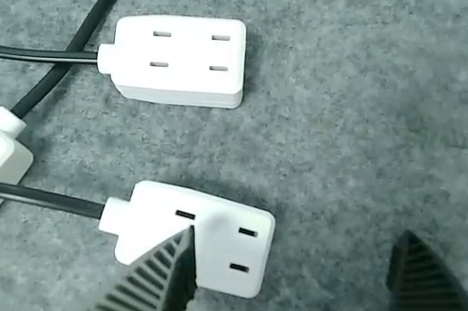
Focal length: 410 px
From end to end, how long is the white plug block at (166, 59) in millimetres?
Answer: about 56 mm
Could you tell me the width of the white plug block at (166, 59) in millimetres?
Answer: about 33 mm
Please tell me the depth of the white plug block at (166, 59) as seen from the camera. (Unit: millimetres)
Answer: about 151 mm
